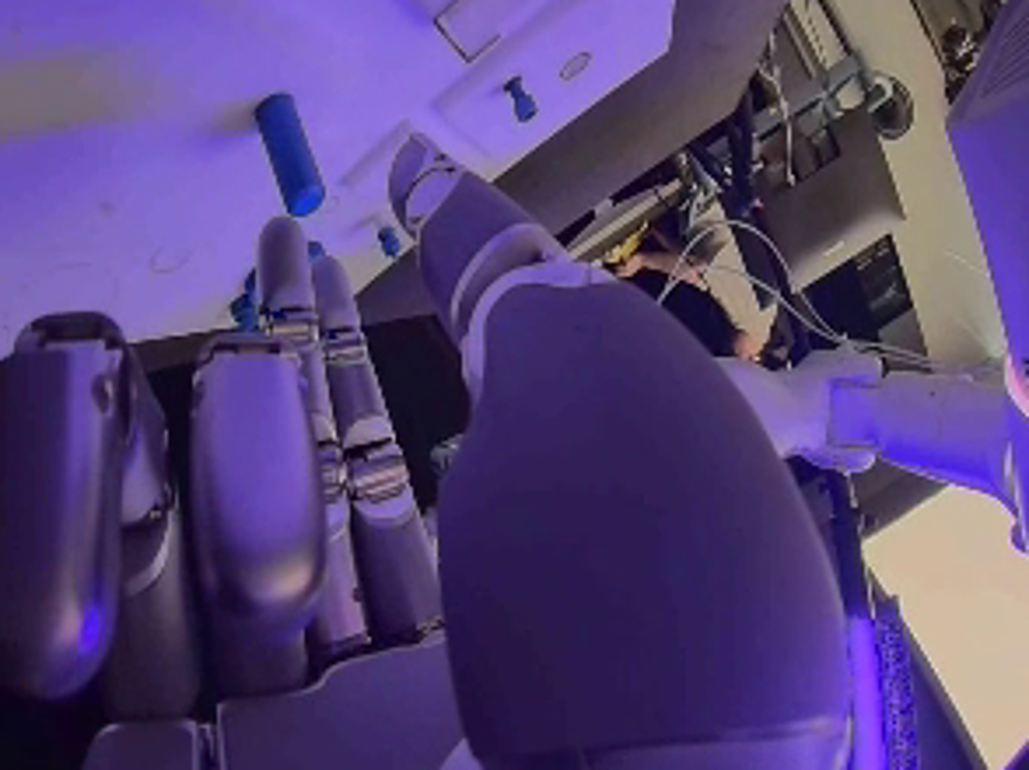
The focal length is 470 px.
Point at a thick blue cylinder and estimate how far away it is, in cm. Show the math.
Pixel: (278, 120)
Endpoints: (270, 96), (310, 212)
Span in pixels = √((310 − 270)² + (212 − 96)²) = 123 px
Physical span ≈ 4.7 cm
Distance = focal length × physical span / span in pixels = 470 × 4.7 / 123 = 18.0 cm
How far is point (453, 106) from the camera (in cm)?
25.6
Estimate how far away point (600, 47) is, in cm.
27.4
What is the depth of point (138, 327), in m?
0.269
